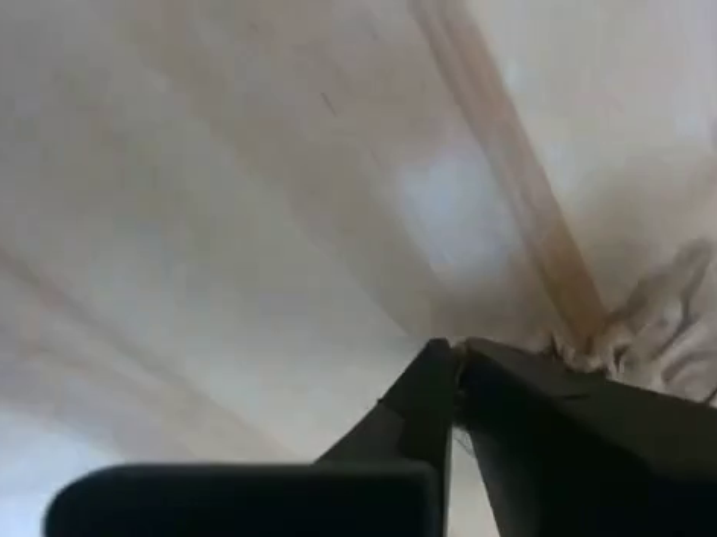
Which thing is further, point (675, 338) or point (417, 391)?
point (675, 338)

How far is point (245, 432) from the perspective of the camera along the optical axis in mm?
121

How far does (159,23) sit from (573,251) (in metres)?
0.100

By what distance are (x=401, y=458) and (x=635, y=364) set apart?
119mm

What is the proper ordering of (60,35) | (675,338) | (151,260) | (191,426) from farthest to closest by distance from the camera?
(675,338)
(191,426)
(151,260)
(60,35)

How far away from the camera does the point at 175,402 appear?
109 mm

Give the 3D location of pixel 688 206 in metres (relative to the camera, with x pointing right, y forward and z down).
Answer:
(0.088, 0.123, -0.017)

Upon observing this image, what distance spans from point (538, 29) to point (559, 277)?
0.060 m

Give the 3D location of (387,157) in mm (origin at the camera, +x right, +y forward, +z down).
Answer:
(6, 95, -21)

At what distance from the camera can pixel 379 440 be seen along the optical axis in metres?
0.065

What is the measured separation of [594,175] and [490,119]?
3.2cm

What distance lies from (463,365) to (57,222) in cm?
7.4

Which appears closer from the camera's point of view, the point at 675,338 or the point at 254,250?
the point at 254,250

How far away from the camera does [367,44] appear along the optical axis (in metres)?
0.083

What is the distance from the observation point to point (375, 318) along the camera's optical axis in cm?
11.5

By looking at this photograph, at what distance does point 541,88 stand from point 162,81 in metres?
0.069

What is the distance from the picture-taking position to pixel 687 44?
10.0cm

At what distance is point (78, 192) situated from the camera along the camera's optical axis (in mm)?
82

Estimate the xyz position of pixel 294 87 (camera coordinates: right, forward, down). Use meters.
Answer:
(-0.010, 0.083, -0.030)

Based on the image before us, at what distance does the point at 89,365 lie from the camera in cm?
9.9

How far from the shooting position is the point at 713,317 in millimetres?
150

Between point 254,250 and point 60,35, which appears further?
point 254,250

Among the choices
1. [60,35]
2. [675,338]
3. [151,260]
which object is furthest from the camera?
[675,338]
